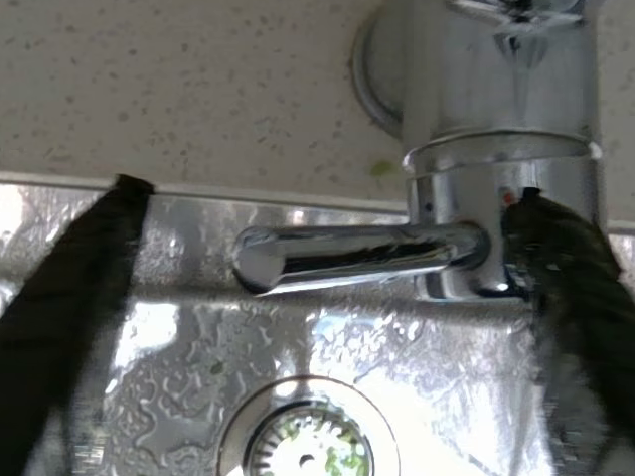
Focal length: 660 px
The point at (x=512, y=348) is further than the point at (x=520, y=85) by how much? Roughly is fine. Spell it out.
Twenty-six centimetres.
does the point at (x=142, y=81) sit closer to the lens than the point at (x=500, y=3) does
No.
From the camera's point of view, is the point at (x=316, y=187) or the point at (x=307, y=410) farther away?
The point at (x=307, y=410).
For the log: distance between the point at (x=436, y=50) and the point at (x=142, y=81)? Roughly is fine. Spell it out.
Ten centimetres.
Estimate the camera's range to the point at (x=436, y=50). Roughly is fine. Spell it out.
Fifteen centimetres.
